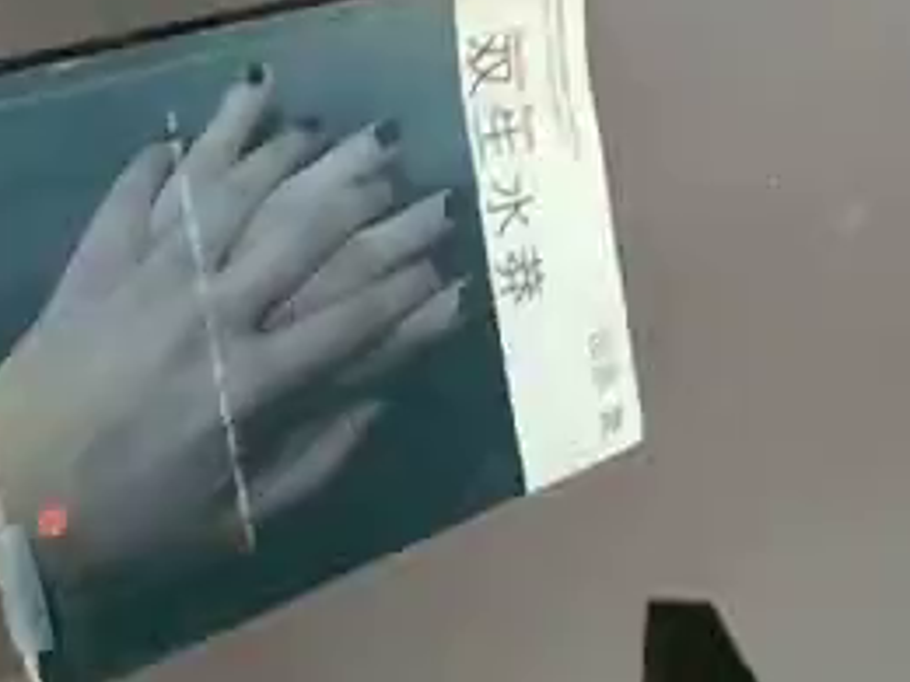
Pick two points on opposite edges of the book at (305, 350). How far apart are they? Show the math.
Actual size ≈ 16.3 cm
Edges: (235, 15), (352, 569)
Apparent size = sqrt((352 - 235)^2 + (569 - 15)^2) = 566 px
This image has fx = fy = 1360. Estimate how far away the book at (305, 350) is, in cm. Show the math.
Distance = focal length * actual size / apparent size = 1360 * 16.3 / 566 = 39.2 cm
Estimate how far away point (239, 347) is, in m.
0.37
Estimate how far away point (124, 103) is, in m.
0.34
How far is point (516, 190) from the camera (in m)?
0.42
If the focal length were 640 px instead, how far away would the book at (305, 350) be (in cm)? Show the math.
Distance = focal length * actual size / apparent size = 640 * 16.3 / 566 = 18.4 cm
